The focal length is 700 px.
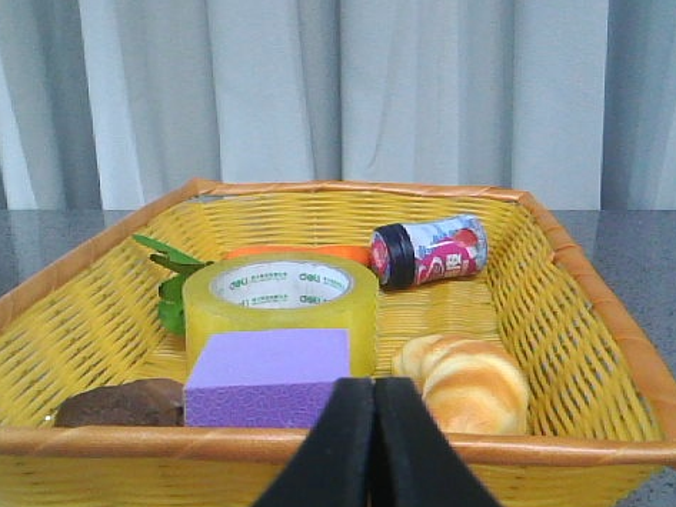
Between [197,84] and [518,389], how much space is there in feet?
1.733

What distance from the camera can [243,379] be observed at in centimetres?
25.5

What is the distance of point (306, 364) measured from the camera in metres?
0.265

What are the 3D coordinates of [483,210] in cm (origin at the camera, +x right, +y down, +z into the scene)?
(11.5, -3.4, 55.2)

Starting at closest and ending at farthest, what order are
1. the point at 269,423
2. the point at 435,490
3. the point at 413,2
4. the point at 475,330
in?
the point at 435,490, the point at 269,423, the point at 475,330, the point at 413,2

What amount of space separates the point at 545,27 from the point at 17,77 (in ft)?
1.681

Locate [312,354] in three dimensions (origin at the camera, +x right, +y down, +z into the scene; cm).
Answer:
(-1.0, 4.0, 27.5)

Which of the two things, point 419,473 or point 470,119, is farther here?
point 470,119

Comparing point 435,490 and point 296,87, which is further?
point 296,87

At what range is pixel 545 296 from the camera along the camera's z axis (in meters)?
0.400

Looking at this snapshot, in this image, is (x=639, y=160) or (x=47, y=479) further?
(x=639, y=160)

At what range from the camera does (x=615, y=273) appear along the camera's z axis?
1.796ft

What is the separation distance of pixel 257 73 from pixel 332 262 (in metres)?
0.321

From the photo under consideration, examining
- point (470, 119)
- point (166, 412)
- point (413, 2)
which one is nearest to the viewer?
point (166, 412)

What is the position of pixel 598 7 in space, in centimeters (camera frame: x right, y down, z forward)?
(24.0, -22.7, 64.4)

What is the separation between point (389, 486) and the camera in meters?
0.082

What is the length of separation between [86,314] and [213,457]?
0.187 m

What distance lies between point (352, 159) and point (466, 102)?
0.415ft

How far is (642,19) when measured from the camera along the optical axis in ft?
2.180

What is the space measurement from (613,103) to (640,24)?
0.077 meters

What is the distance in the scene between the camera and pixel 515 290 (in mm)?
451

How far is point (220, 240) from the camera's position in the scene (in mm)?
554

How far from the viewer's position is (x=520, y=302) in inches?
17.01
